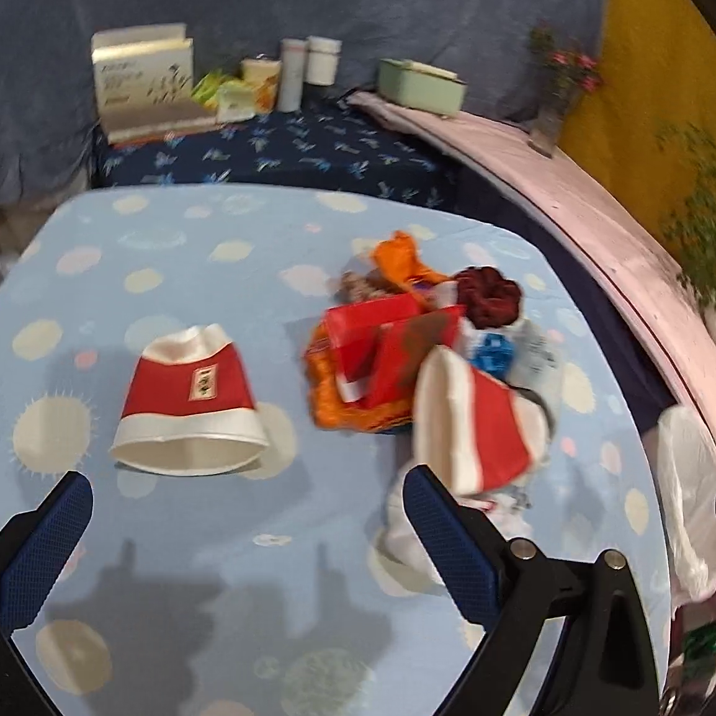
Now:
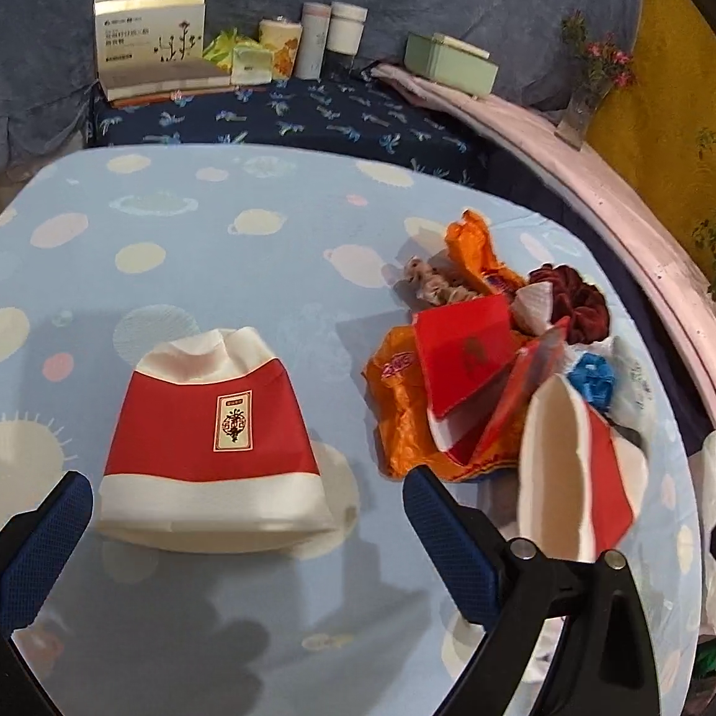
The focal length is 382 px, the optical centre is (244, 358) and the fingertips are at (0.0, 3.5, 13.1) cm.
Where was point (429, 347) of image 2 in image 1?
[340, 332]
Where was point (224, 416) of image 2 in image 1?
[198, 383]
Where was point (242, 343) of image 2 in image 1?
[211, 334]
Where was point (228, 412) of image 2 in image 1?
[201, 379]
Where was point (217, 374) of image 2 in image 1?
[194, 355]
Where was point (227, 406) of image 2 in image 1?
[200, 375]
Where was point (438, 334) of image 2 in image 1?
[348, 323]
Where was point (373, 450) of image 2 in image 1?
[307, 409]
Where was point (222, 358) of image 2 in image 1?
[198, 345]
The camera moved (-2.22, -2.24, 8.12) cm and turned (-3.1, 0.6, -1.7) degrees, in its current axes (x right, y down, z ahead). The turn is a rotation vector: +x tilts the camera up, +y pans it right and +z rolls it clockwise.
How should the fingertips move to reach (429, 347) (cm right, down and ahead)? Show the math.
In image 1: (340, 332)
Lens distortion: too large to triangulate
Depth by eye ~ 14.8 cm
Right of the camera ~ 7.8 cm
Down from the camera ~ -0.5 cm
Offset = (right, down, depth) - fingertips = (7.8, -0.5, 14.8) - (0.0, 3.5, 13.1) = (7.8, -4.0, 1.7) cm
Between the fingers? no
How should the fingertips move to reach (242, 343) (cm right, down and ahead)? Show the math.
In image 1: (211, 334)
Lens distortion: small
Without the rotation = (211, 334) rotated by (3.1, -0.6, 1.7) degrees = (208, 312)
Shift in x = 208 - 242 = -34 px
Pixels from centre = 208 - 244 = -36 px
Depth = (focal length * move right - pixels from centre * move ahead) / shift = (382 * (-2.22) - (-36) * 8.12) / (-34) = (-848.04 - (-292.32)) / (-34) = -555.72 / (-34) = 16.3 cm
Right of the camera = (x - centre x) * depth / focal length = (242 - 244) * 16.3 / 382 = -0.1 cm
Down from the camera = (y - centre y) * depth / focal length = (343 - 358) * 16.3 / 382 = -0.6 cm
Offset = (right, down, depth) - fingertips = (-0.1, -0.6, 16.3) - (0.0, 3.5, 13.1) = (-0.1, -4.1, 3.2) cm
Between the fingers? no
